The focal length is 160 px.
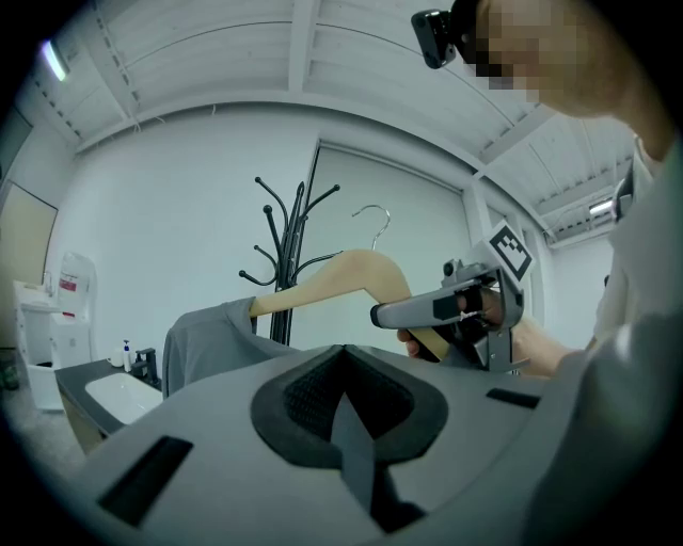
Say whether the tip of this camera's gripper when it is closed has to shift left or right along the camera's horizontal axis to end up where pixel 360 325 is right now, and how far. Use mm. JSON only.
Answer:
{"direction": "right", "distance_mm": 101}

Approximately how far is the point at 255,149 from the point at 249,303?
1191 millimetres

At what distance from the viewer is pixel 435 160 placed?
122.1cm

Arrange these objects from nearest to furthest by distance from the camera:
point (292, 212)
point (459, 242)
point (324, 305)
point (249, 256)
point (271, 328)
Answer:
point (271, 328) → point (292, 212) → point (249, 256) → point (324, 305) → point (459, 242)

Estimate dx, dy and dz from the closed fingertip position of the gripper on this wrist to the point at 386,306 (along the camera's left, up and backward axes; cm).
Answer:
(-3.4, 2.0, -3.5)

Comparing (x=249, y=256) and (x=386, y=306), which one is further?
(x=249, y=256)

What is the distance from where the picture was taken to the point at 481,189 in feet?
4.605

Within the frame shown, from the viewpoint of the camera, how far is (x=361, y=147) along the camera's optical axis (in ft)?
3.903

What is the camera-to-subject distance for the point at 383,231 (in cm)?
113.3

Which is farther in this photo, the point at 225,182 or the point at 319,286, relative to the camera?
the point at 225,182

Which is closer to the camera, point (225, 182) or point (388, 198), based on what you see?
point (225, 182)

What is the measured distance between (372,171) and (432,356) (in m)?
1.448

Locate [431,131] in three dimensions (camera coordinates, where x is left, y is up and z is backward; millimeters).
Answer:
(-777, 1214, -1030)

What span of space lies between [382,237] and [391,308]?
104.6cm

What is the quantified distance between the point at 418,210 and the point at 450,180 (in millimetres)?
671

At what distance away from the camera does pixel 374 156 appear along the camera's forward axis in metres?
1.249

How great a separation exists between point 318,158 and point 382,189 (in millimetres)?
580

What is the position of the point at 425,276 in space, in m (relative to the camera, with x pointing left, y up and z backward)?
(-0.632, -0.045, -1.147)

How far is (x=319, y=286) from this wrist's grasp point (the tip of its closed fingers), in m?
0.073

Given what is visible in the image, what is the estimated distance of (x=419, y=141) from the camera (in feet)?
4.012

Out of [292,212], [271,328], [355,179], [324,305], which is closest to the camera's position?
[271,328]

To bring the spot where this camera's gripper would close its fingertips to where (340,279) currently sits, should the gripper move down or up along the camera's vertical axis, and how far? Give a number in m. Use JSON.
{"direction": "up", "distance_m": 0.044}

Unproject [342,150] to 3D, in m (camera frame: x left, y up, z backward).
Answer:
(0.003, 1.033, -1.196)

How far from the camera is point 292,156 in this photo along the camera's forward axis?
897 mm

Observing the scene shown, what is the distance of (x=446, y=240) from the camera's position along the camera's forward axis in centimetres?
128.4

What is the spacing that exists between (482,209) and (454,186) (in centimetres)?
40.2

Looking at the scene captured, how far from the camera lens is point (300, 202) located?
558mm
